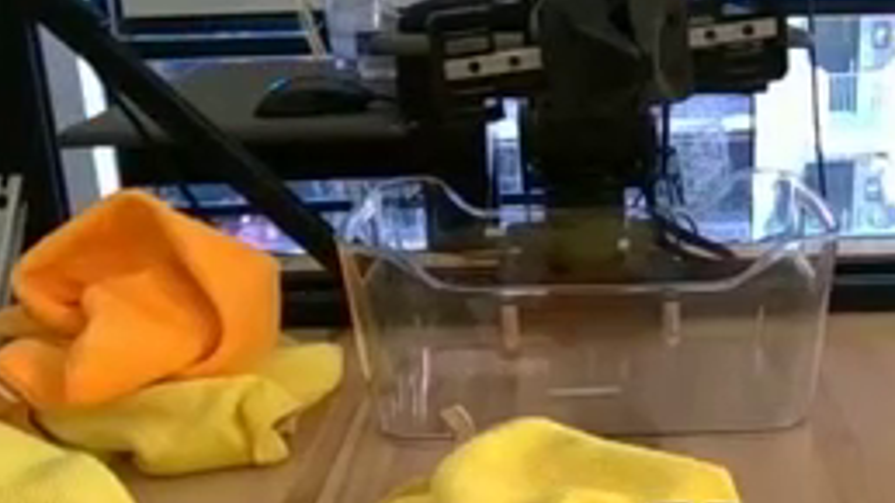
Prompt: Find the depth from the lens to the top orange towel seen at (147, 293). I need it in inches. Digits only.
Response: 23.3

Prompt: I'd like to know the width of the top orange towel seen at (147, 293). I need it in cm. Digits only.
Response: 12.5

